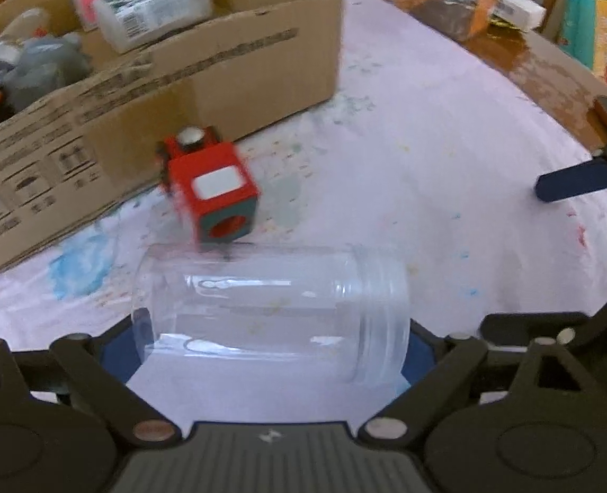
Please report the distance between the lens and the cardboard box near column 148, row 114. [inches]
6.4 inches
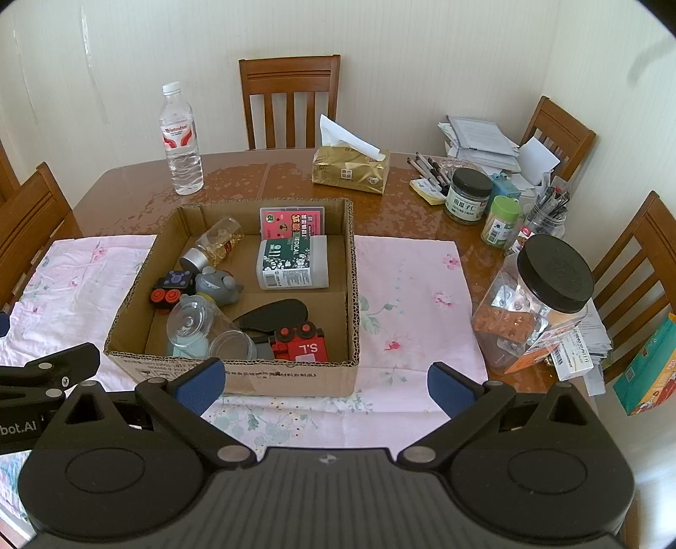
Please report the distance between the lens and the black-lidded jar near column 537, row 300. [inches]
9.7 inches
